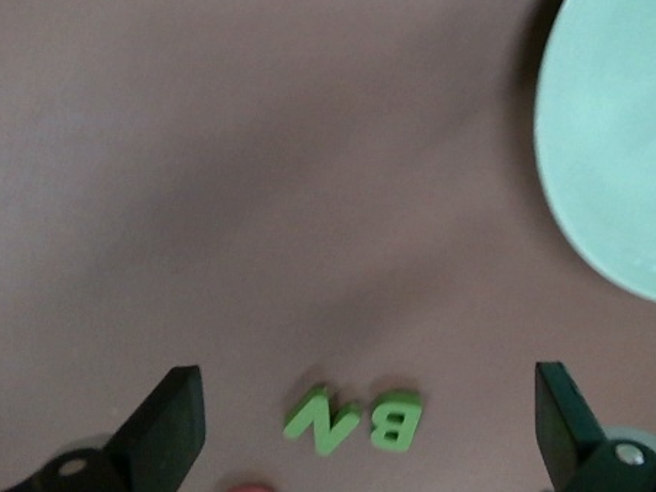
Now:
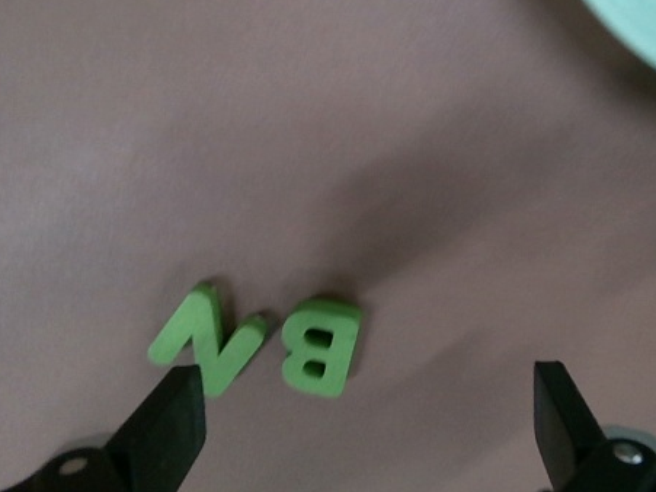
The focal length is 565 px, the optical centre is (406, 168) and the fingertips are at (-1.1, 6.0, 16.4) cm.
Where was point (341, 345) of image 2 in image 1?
[409, 421]
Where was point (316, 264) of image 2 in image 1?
[389, 370]
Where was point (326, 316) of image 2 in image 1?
[401, 405]
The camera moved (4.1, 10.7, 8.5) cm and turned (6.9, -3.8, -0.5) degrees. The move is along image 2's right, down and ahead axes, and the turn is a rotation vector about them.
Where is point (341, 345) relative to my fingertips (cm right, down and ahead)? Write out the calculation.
Match in image 1: (409, 421)
Lens distortion: small
With the camera's turn undone = (409, 421) rotated by (-6.9, 3.8, 0.5) degrees = (445, 509)
Parallax in y = 509 - 345 = 164 px
Pixels from centre = 509 - 168 = 341 px
Depth = (focal length * move down - pixels from centre * move ahead) / parallax = (565 * 10.7 - 341 * 8.5) / 164 = (6045.5 - 2898.5) / 164 = 3147 / 164 = 19.2 cm
Right of the camera = (x - centre x) * depth / focal length = (341 - 406) * 19.2 / 565 = -2.2 cm
Down from the camera = (y - centre y) * depth / focal length = (345 - 168) * 19.2 / 565 = 6.0 cm
Offset = (right, down, depth) - fingertips = (-2.2, 6.0, 19.2) - (-1.1, 6.0, 16.4) = (-1.1, 0.0, 2.8) cm
If I closed now, would that point be between the fingertips? no
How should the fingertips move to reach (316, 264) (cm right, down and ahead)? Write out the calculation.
Match in image 1: (389, 370)
Lens distortion: small
With the camera's turn undone = (389, 370) rotated by (-6.9, 3.8, 0.5) degrees = (424, 451)
Parallax in y = 451 - 264 = 187 px
Pixels from centre = 451 - 168 = 283 px
Depth = (focal length * move down - pixels from centre * move ahead) / parallax = (565 * 10.7 - 283 * 8.5) / 187 = (6045.5 - 2405.5) / 187 = 3640 / 187 = 19.5 cm
Right of the camera = (x - centre x) * depth / focal length = (316 - 406) * 19.5 / 565 = -3.1 cm
Down from the camera = (y - centre y) * depth / focal length = (264 - 168) * 19.5 / 565 = 3.3 cm
Offset = (right, down, depth) - fingertips = (-3.1, 3.3, 19.5) - (-1.1, 6.0, 16.4) = (-2.0, -2.7, 3.1) cm
If I closed now, would that point be between the fingertips? no
